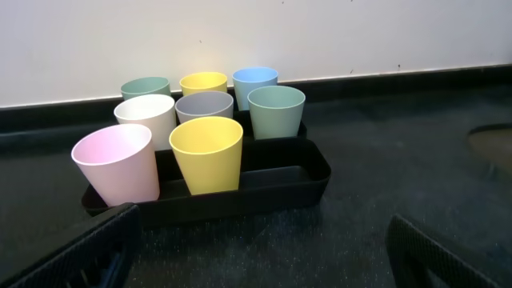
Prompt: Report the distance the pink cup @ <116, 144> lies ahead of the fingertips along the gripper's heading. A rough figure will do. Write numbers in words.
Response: Eighteen centimetres.

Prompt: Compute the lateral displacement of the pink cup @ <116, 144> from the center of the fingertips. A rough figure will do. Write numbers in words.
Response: Left: sixteen centimetres.

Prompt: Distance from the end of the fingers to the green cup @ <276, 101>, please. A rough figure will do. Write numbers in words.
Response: Thirty centimetres.

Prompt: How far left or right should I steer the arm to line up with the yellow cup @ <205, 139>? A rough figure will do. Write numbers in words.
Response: Left: seven centimetres.

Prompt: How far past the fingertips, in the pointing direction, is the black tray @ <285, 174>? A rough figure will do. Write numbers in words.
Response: Twenty-one centimetres.

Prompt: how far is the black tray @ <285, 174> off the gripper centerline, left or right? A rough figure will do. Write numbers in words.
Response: Right: three centimetres.

